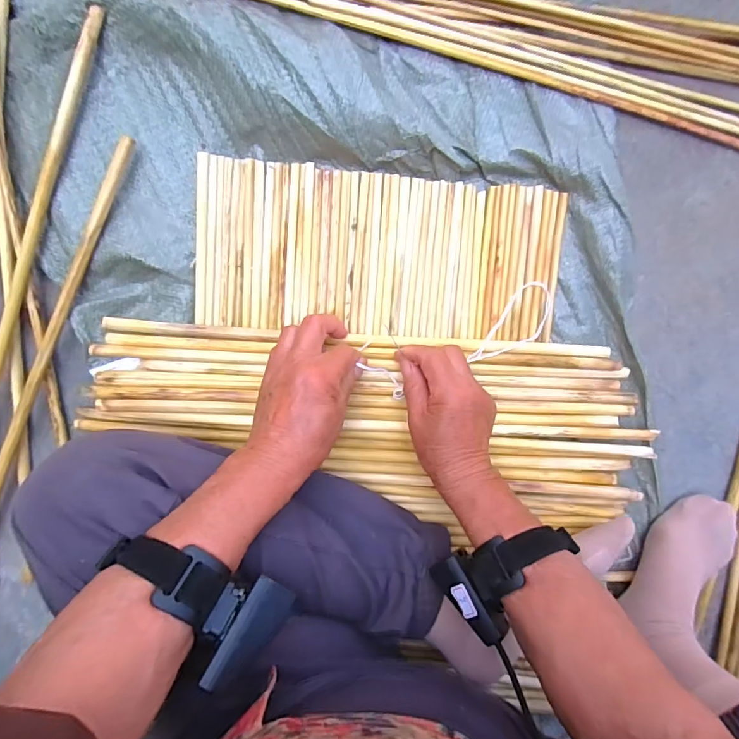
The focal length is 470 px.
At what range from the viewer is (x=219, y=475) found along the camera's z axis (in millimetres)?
321

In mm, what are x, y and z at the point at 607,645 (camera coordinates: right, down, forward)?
(139, 161, 265)

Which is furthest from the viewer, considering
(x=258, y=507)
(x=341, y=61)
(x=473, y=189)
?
(x=473, y=189)

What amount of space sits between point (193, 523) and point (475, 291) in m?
0.293

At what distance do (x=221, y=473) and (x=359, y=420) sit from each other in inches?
5.47

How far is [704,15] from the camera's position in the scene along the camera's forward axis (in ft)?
1.306

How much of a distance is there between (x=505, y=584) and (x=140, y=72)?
47.9cm

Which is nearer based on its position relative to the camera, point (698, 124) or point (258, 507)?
point (258, 507)

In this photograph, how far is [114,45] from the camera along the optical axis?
0.379m

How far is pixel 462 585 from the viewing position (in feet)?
1.167

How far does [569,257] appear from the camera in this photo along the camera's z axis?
1.381 feet

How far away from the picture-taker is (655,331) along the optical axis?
1.427 feet

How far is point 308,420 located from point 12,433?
0.281m

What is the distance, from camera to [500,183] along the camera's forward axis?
408 mm

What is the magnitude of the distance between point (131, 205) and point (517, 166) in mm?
327

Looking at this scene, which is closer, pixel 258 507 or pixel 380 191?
pixel 258 507

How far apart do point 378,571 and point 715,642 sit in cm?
39.6

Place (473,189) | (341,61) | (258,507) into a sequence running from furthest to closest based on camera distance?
(473,189), (341,61), (258,507)

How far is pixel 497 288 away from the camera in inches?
16.50

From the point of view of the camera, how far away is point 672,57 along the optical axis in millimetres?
392

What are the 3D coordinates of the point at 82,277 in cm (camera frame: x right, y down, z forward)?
(-23.6, -7.5, 39.8)

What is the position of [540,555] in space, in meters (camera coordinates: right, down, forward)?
(0.117, 0.127, 0.312)

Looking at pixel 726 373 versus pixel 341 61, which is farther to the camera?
pixel 726 373
